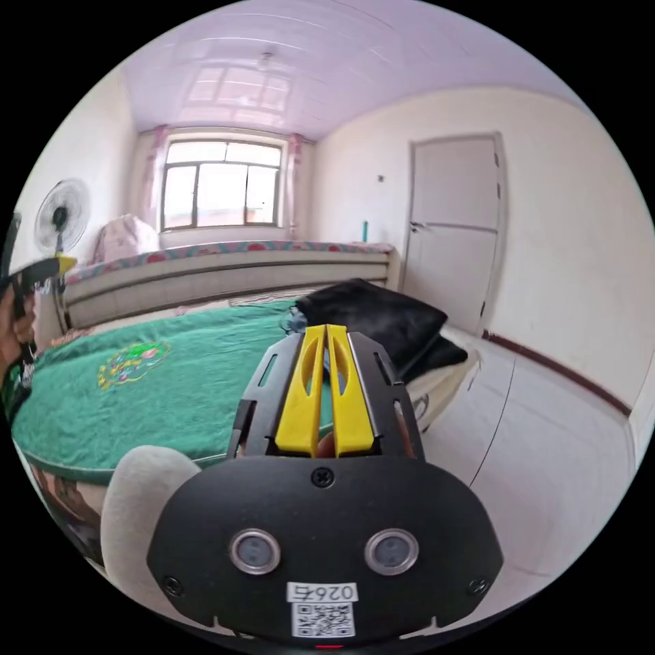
| point column 353, row 226 distance from lens | 3.7 m. |
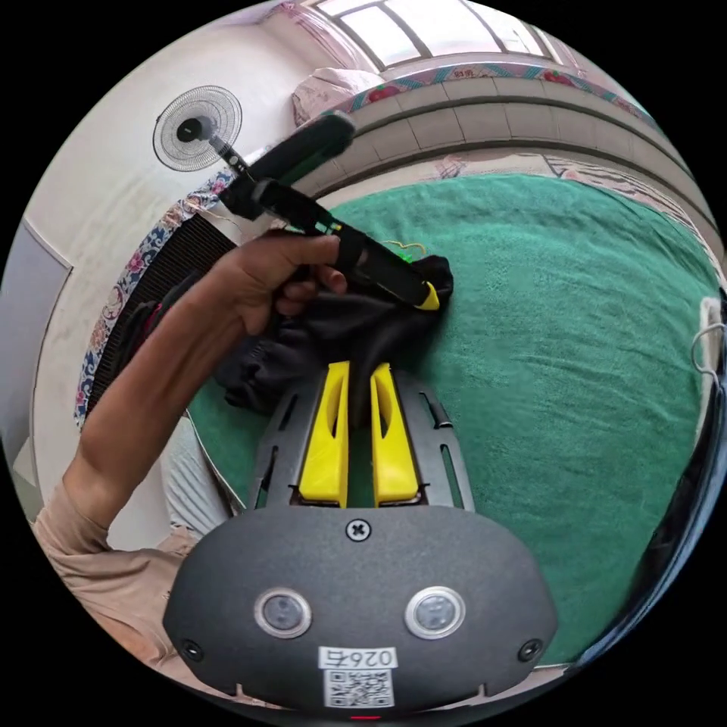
| point column 462, row 327 distance from lens | 0.3 m. |
